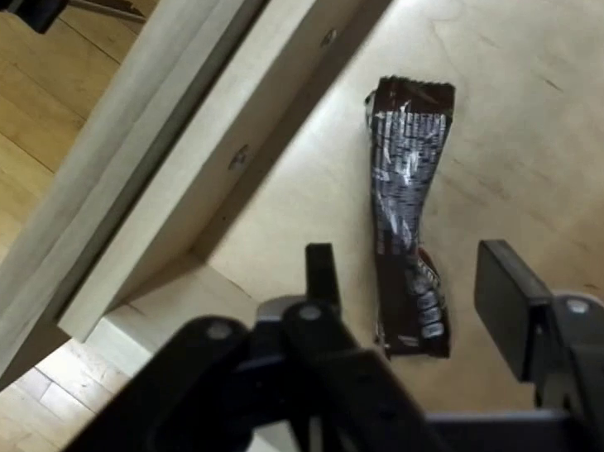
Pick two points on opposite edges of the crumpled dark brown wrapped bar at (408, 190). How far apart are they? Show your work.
Real size: about 12.4 cm
Opposite edges: (405, 355), (411, 79)
Size in the image = sqrt((411 - 405)^2 + (355 - 79)^2) = 276 px
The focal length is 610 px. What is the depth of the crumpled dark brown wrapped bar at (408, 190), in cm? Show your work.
Depth = focal length * real size / size in the image = 610 * 12.4 / 276 = 27.4 cm
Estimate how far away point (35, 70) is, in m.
1.03
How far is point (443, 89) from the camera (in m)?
0.26
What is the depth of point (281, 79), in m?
0.21
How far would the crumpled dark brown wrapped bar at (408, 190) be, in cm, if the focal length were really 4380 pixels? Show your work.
Depth = focal length * real size / size in the image = 4380 * 12.4 / 276 = 196.8 cm
